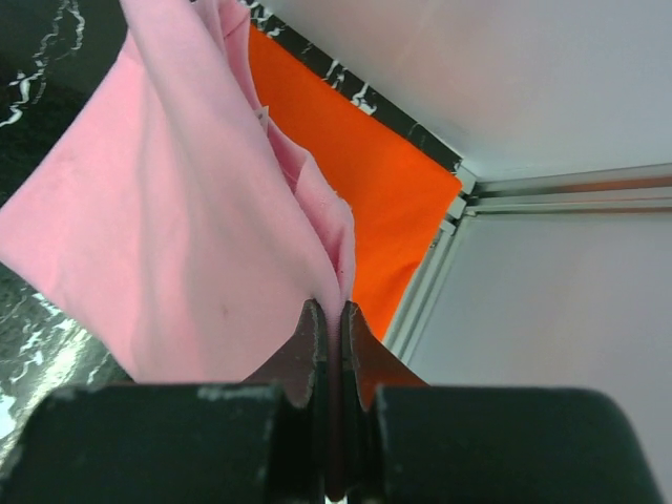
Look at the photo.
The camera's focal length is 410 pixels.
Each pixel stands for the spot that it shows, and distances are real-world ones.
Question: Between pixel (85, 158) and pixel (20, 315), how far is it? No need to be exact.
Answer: 5 inches

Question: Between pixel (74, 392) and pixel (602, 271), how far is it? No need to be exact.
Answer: 14 inches

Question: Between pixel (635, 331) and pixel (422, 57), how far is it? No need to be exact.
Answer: 10 inches

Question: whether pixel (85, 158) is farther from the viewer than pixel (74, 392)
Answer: yes

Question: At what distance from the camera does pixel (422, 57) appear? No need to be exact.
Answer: 12 inches

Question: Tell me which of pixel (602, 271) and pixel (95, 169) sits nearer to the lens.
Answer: pixel (95, 169)

